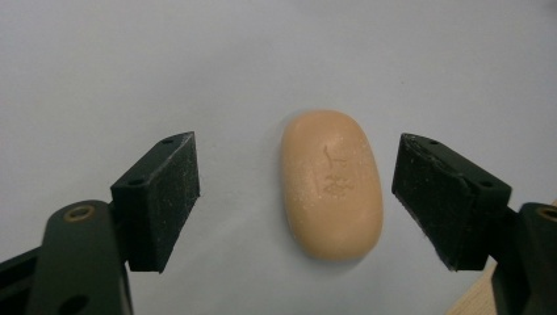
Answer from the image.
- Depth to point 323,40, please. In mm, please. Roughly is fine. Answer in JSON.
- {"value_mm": 230}
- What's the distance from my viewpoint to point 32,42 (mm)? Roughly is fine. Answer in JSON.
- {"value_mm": 203}
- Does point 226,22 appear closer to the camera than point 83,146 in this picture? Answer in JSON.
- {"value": false}
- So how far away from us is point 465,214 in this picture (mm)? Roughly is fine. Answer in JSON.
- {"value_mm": 73}
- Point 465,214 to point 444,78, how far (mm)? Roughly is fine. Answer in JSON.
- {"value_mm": 195}
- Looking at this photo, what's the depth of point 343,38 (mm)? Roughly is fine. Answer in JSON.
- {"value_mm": 232}
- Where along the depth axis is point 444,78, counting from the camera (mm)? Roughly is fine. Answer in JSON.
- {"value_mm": 229}
